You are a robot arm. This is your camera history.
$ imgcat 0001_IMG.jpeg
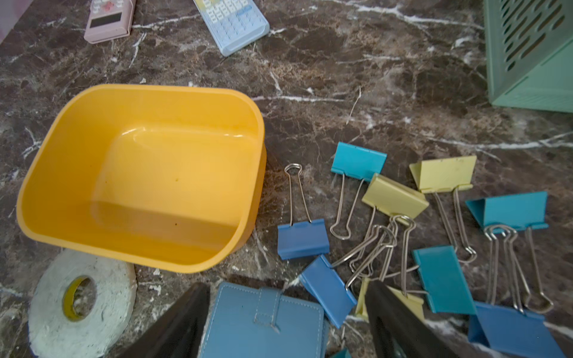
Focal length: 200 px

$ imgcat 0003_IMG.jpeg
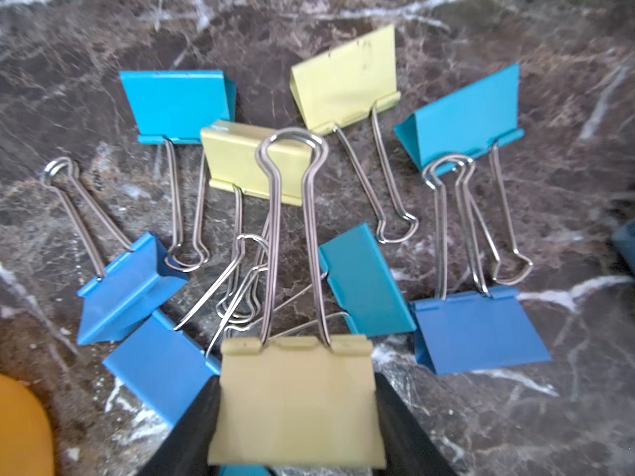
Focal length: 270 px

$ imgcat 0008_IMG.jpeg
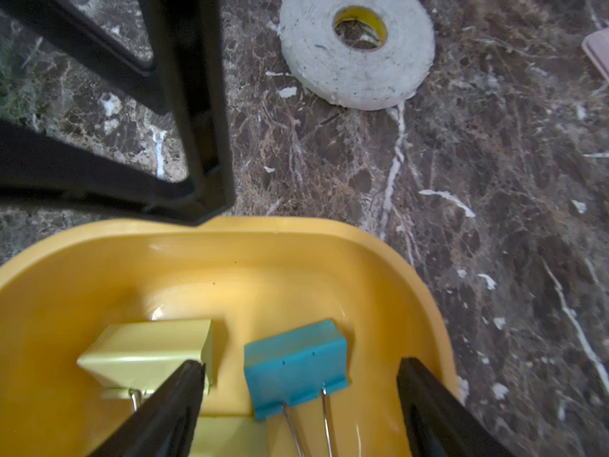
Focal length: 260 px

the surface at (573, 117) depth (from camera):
219 mm
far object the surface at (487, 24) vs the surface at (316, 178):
the surface at (487, 24)
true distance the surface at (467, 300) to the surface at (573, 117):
181 mm
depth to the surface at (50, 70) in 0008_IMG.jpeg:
163 mm
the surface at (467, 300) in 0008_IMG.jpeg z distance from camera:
169 mm
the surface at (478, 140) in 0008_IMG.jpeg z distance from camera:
200 mm
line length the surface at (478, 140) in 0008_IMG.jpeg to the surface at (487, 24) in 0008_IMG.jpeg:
113 mm
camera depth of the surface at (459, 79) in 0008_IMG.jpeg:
211 mm
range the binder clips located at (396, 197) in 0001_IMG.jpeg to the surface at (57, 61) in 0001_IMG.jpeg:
579 mm
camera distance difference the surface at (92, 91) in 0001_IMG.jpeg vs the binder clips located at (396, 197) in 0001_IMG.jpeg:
36 mm
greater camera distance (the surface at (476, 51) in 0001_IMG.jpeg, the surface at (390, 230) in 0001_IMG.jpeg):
the surface at (476, 51) in 0001_IMG.jpeg
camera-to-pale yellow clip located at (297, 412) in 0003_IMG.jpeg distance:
80 mm
